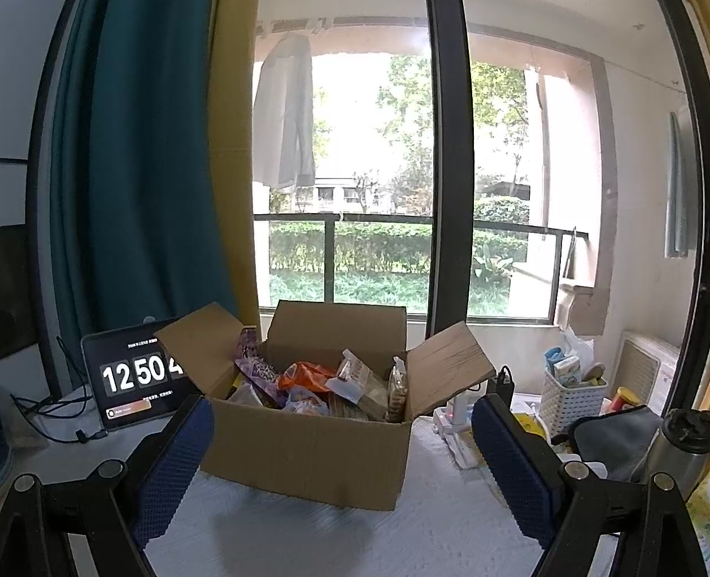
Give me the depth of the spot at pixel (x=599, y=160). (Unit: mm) 1693 millimeters
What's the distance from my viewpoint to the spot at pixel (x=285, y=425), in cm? 38.6 centimeters
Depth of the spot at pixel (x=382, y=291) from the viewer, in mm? 2112 millimeters
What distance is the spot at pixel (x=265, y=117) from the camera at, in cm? 135.9 centimeters
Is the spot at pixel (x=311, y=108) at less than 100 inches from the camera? Yes
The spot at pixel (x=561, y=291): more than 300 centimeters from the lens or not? No
